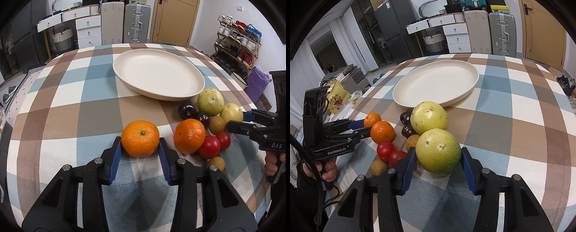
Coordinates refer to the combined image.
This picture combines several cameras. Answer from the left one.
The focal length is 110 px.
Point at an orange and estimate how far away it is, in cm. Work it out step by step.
Position in the image: (140, 141)
Opposite edges: (120, 137), (159, 140)
Size in the image = sqrt((159 - 120)^2 + (140 - 137)^2) = 39 px
Real size: about 3.9 cm
Distance = focal length * real size / size in the image = 110 * 3.9 / 39 = 11.0 cm
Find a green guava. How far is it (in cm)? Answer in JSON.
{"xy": [231, 112], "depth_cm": 12.7}
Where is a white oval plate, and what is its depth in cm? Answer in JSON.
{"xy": [160, 73], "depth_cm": 23.6}
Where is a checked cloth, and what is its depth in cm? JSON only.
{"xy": [71, 93], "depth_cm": 17.8}
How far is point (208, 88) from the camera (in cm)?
15.1
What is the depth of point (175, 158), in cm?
8.3
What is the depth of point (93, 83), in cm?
19.9
